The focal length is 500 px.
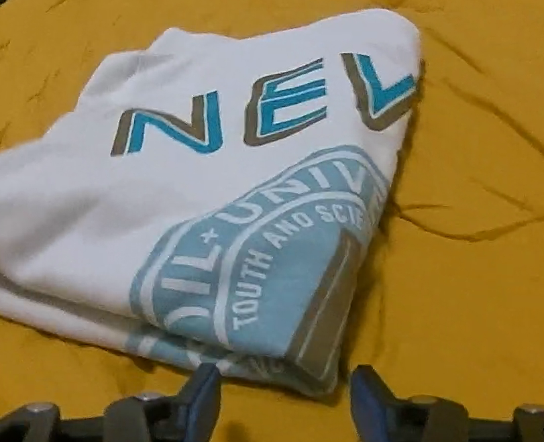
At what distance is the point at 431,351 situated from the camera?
0.628 feet

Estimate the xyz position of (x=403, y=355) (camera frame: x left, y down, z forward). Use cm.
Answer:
(-5.3, 5.4, 19.3)

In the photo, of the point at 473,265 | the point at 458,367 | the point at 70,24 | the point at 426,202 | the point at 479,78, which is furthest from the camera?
the point at 70,24

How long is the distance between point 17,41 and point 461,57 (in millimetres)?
621

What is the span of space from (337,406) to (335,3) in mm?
451

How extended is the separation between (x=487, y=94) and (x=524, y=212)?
11.8 centimetres

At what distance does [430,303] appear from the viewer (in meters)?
0.21

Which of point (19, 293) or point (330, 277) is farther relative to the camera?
point (19, 293)

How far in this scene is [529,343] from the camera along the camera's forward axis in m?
0.18

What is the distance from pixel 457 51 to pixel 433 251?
0.22 meters

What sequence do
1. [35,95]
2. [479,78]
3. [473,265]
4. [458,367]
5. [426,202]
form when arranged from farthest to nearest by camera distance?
[35,95]
[479,78]
[426,202]
[473,265]
[458,367]

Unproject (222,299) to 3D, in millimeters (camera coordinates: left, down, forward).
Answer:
(19, 29, 185)

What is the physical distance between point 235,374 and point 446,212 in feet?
0.44

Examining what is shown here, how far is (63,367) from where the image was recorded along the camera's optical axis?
212mm

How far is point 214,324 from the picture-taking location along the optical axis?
181 millimetres

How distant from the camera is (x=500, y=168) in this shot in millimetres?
262

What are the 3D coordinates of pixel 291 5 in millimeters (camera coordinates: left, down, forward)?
(-20, -240, 523)

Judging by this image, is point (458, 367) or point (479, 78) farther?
point (479, 78)

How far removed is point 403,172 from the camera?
0.897 ft

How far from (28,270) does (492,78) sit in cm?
32.6

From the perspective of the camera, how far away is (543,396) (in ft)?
0.54

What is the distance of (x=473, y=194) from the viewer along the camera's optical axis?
0.25m
